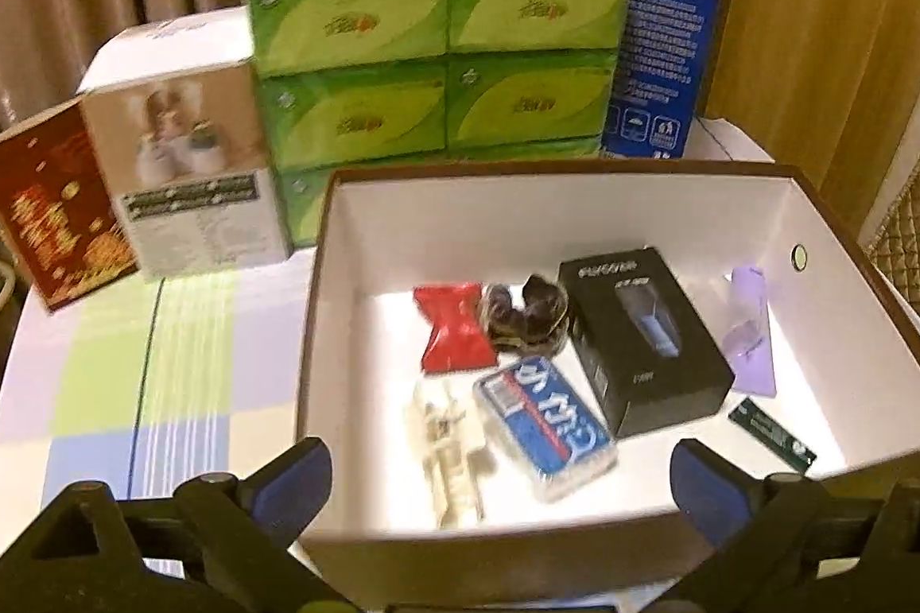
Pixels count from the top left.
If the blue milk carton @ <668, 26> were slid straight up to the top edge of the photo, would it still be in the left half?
no
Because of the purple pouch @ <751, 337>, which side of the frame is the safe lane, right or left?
left
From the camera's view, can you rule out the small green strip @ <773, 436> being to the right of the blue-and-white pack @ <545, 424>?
no
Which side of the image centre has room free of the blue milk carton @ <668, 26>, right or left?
left
